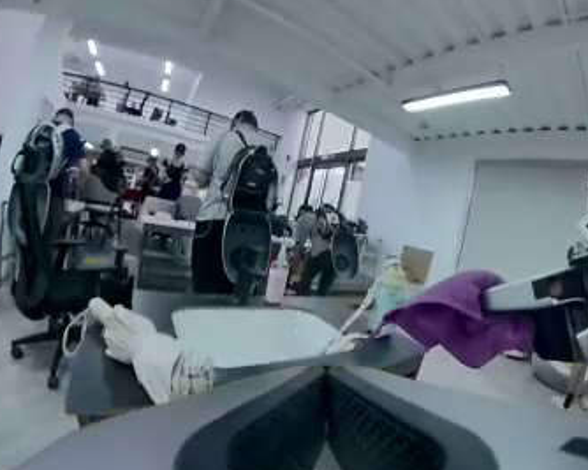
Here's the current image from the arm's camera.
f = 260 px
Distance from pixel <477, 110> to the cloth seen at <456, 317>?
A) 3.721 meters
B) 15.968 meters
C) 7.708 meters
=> A
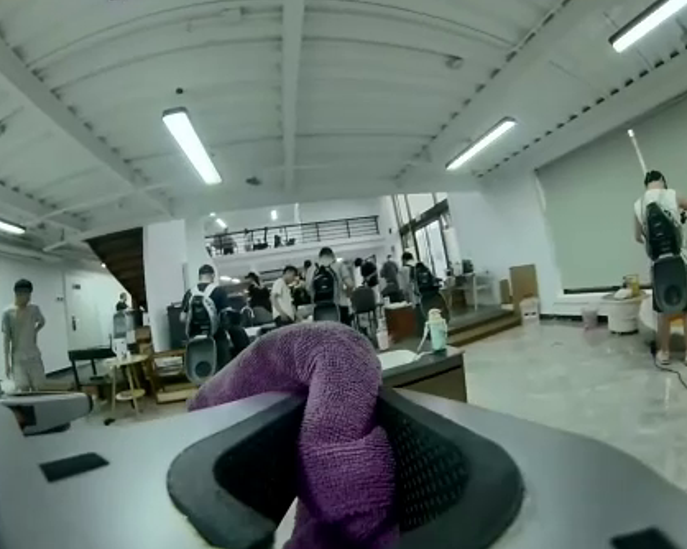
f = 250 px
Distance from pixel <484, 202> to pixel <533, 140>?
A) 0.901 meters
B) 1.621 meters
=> B
